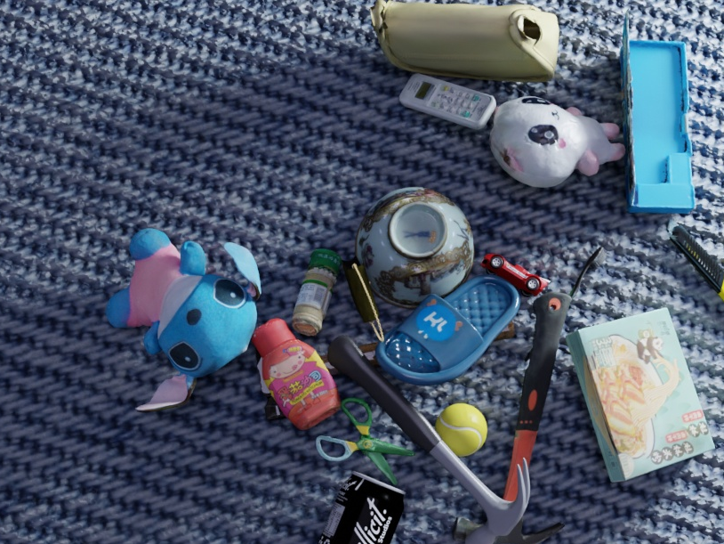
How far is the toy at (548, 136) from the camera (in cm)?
107.1
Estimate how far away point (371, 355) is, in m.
1.02
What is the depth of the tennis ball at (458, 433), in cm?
101.1
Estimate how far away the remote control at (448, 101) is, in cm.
108.8
